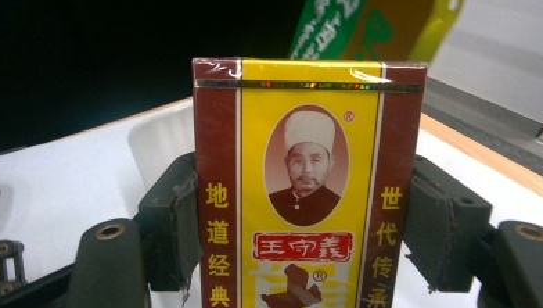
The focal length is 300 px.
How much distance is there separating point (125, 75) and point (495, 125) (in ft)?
5.681

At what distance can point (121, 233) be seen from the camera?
0.209 ft

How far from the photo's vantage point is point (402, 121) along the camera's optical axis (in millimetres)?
77

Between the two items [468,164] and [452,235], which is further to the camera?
[468,164]

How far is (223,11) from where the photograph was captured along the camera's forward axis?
1.228 meters

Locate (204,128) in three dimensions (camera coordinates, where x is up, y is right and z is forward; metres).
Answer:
(0.007, -0.017, 0.077)

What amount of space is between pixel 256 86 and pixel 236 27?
134.9 centimetres

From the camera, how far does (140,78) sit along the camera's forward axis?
1.201m

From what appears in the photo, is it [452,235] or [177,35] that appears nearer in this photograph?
[452,235]

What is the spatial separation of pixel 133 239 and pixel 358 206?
56 millimetres

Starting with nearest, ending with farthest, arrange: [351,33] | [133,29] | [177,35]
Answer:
[351,33]
[133,29]
[177,35]

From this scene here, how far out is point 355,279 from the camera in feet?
0.286

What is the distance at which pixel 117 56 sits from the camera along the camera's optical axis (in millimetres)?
1098

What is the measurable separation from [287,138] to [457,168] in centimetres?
33.8

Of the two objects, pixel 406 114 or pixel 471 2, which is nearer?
pixel 406 114

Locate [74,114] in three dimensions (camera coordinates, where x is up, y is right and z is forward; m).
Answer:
(0.150, -0.752, 1.136)

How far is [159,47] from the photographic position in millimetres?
1171

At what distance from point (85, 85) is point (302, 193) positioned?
125.3 centimetres

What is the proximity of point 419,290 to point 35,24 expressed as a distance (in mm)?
1183

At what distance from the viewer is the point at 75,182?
0.342 m

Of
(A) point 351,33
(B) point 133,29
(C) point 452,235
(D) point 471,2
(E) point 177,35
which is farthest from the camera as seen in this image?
(D) point 471,2

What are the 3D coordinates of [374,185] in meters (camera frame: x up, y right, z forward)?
(-0.008, 0.028, 0.081)

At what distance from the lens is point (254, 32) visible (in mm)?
1377
